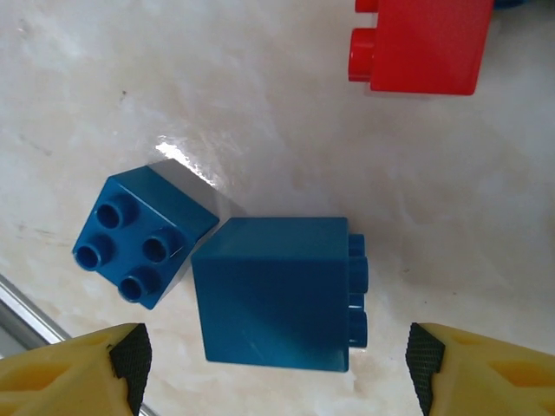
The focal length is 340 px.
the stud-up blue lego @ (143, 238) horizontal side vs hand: Left
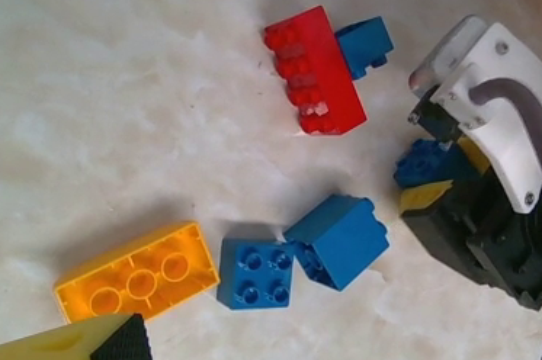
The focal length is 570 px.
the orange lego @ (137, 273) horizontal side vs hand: Left
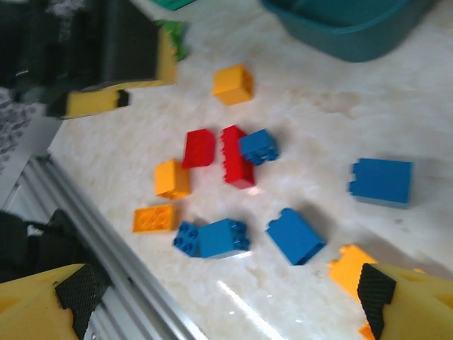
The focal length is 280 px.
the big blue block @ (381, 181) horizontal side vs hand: Right
